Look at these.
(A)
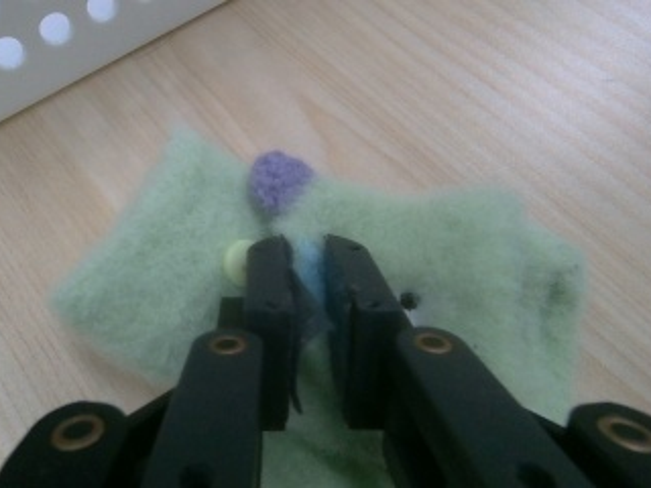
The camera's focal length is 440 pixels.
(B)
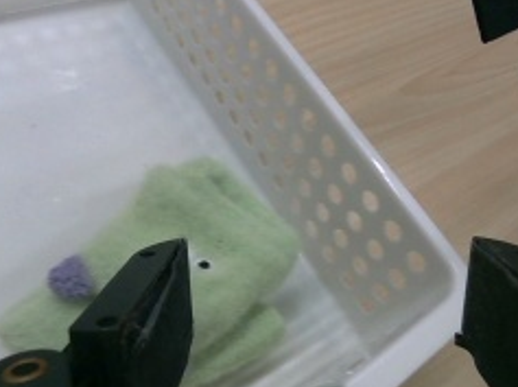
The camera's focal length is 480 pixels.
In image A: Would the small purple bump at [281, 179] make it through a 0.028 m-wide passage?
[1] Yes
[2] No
[1]
